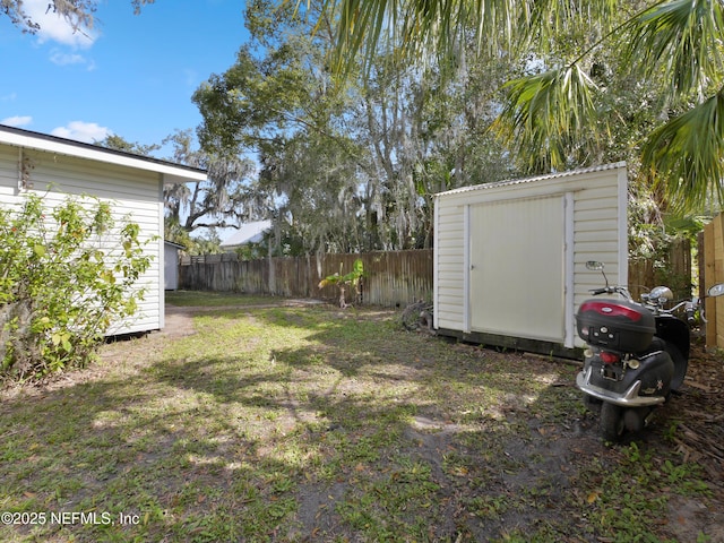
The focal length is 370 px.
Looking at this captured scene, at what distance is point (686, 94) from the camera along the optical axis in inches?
127

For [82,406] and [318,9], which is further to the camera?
[82,406]

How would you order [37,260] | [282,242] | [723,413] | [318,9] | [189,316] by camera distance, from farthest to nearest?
[282,242], [189,316], [37,260], [723,413], [318,9]

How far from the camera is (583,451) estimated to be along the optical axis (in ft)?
8.46

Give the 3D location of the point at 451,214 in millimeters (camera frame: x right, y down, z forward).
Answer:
(1395, -886, 5816)

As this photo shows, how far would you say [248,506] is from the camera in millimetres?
2068

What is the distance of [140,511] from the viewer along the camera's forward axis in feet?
6.66

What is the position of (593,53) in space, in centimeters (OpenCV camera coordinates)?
(419, -395, 679)

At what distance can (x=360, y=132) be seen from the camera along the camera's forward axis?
1155 centimetres

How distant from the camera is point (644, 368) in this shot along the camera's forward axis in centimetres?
253

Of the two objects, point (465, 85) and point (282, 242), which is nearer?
point (465, 85)

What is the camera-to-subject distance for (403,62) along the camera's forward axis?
7.13 feet

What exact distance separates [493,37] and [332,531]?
2.65m

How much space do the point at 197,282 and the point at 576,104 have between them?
18151 mm

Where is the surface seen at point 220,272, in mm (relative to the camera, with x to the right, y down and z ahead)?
(-6514, 26, 17203)

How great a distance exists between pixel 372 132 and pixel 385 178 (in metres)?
1.50

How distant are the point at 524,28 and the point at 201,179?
6.10 m

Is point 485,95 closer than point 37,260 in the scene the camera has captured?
No

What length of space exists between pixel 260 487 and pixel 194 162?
26.5m

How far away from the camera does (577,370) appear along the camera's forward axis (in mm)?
4332

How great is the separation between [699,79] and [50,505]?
539cm

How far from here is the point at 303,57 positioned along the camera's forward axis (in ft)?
36.7

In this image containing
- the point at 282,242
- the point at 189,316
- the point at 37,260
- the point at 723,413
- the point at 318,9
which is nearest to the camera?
the point at 318,9
